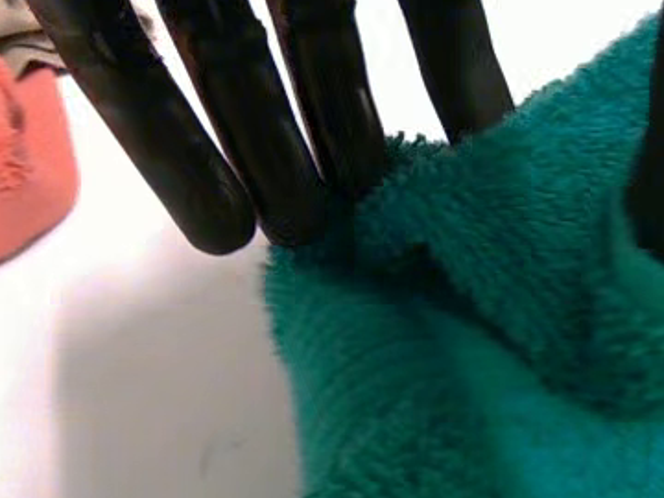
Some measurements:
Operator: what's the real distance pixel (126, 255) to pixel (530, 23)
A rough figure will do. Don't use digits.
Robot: two hundred nine millimetres
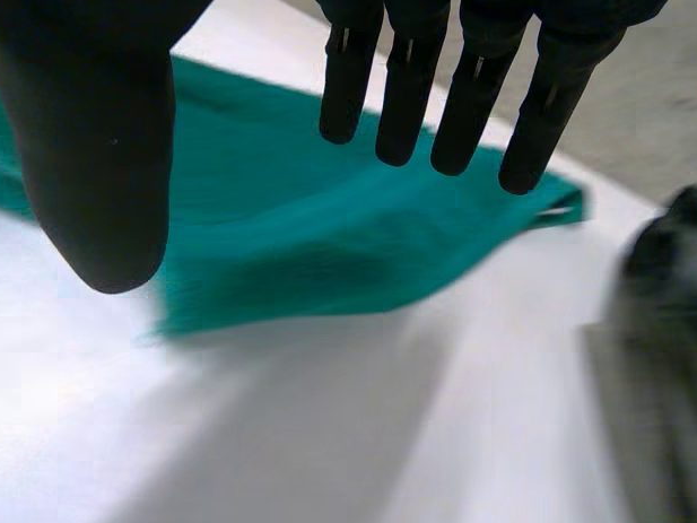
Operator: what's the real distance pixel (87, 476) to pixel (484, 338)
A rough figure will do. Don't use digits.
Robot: one hundred ninety-eight millimetres
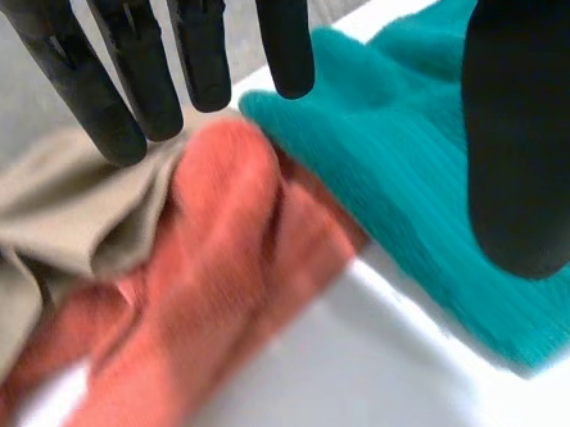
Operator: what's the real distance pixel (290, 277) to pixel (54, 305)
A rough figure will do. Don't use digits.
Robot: one hundred twenty-nine millimetres
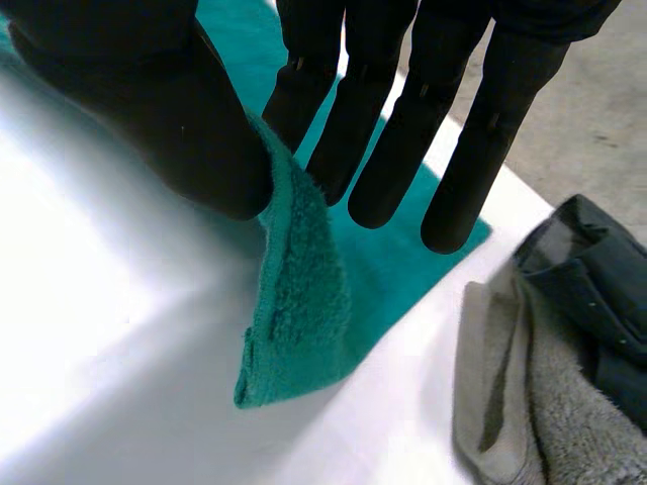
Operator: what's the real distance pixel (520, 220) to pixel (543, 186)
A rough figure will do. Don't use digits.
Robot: one hundred fifty-five millimetres
